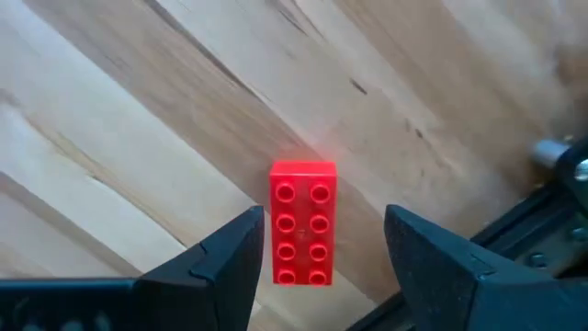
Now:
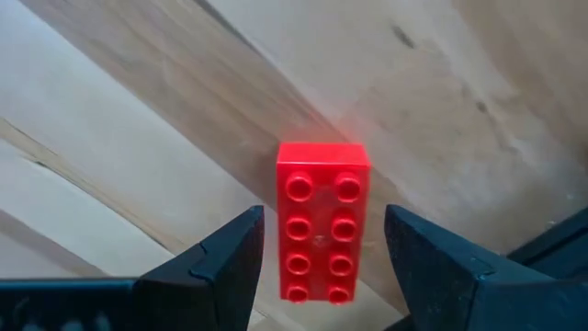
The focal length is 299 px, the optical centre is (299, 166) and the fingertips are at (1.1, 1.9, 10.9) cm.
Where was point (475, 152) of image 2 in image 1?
[418, 168]
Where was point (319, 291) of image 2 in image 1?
[303, 275]
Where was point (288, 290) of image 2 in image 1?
[279, 273]
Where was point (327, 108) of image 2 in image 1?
[307, 135]
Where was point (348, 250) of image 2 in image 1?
[323, 240]
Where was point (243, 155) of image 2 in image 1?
[245, 170]
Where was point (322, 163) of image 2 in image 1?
[303, 175]
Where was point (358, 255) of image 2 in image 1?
[332, 244]
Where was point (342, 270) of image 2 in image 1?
[319, 256]
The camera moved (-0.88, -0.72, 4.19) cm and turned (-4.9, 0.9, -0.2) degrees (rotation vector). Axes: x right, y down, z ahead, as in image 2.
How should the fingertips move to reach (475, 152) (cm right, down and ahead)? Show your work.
In image 1: (418, 168)
Lens distortion: small
Without the rotation = (418, 168) rotated by (4.9, -0.9, 0.2) degrees = (413, 143)
Shift in x = 413 - 475 = -62 px
Pixels from centre = 413 - 299 = 114 px
Depth = (focal length × move right - pixels from centre × move ahead) / shift = (299 × (-0.88) - 114 × 4.19) / (-62) = (-263.12 - 477.66) / (-62) = -740.78 / (-62) = 11.9 cm
Right of the camera = (x - centre x) × depth / focal length = (475 - 299) × 11.9 / 299 = 7.0 cm
Down from the camera = (y - centre y) × depth / focal length = (152 - 166) × 11.9 / 299 = -0.6 cm
From the fingertips = (right, down, depth) - fingertips = (7.0, -0.6, 11.9) - (1.1, 1.9, 10.9) = (5.9, -2.5, 1.0) cm
Would the fingertips close on that exact spot? no
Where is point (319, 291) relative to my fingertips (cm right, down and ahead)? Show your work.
In image 1: (303, 275)
Lens distortion: small
Without the rotation = (303, 275) rotated by (4.9, -0.9, 0.2) degrees = (298, 247)
Shift in y = 247 - 291 = -44 px
Pixels from centre = 247 - 166 = 81 px
Depth = (focal length × move down - pixels from centre × move ahead) / shift = (299 × (-0.72) - 81 × 4.19) / (-44) = (-215.28 - 339.39) / (-44) = -554.67 / (-44) = 12.6 cm
Right of the camera = (x - centre x) × depth / focal length = (319 - 299) × 12.6 / 299 = 0.8 cm
Down from the camera = (y - centre y) × depth / focal length = (291 - 166) × 12.6 / 299 = 5.3 cm
From the fingertips = (right, down, depth) - fingertips = (0.8, 5.3, 12.6) - (1.1, 1.9, 10.9) = (-0.3, 3.4, 1.7) cm
Would the fingertips close on that exact spot? no
